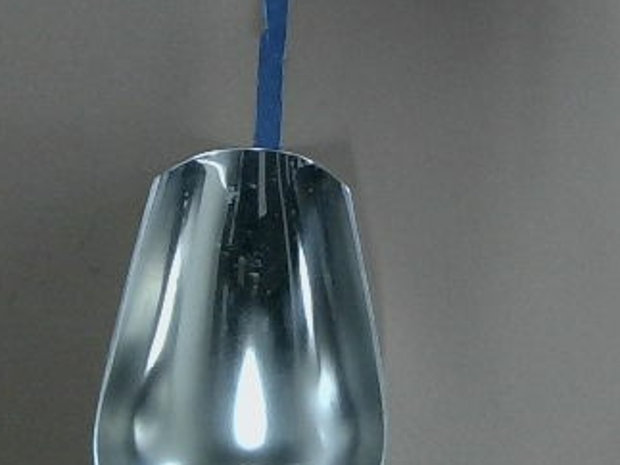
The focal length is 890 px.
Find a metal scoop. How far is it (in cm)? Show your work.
Location: (238, 440)
Edges: (110, 359), (382, 416)
Size in the image = sqrt((382 - 110)**2 + (416 - 359)**2) = 278 px
True size ~ 9.7 cm
Distance = focal length * true size / size in the image = 890 * 9.7 / 278 = 31.1 cm
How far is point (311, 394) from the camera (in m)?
0.307
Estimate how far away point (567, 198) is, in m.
0.338
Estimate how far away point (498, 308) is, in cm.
33.7
